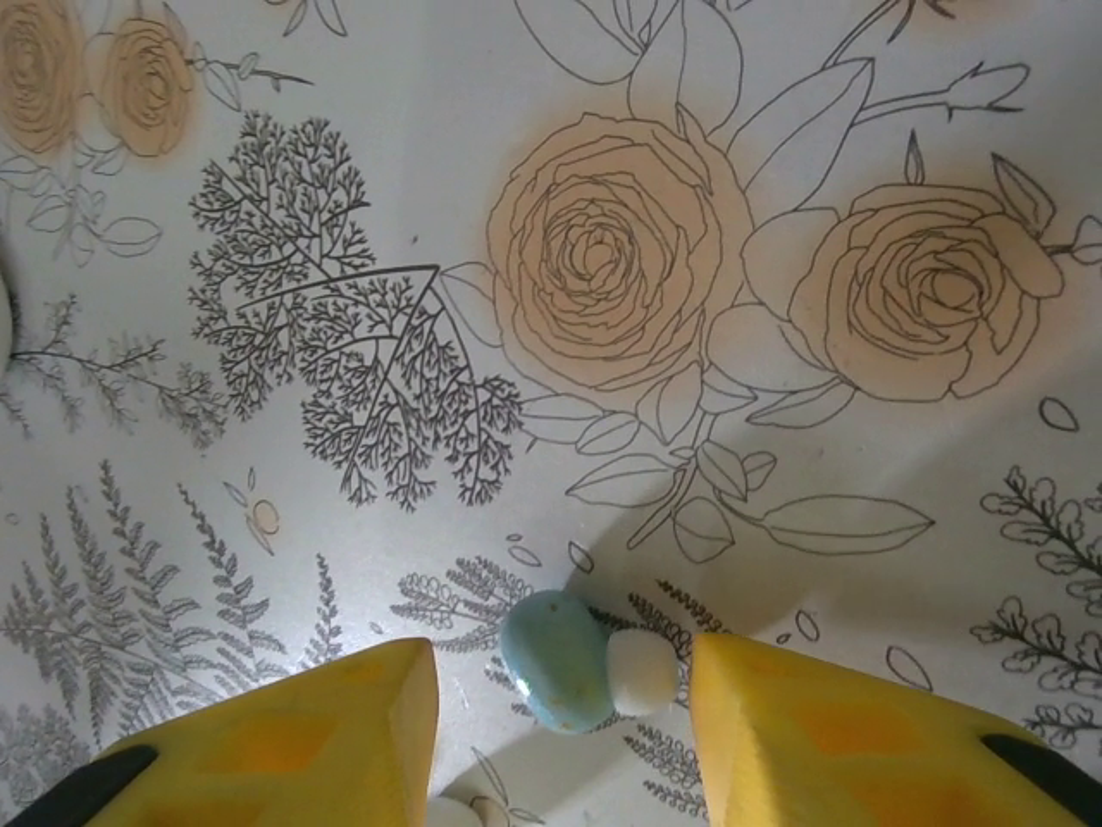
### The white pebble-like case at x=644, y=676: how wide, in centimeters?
1.0 centimeters

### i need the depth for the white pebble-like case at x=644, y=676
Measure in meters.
0.096 meters

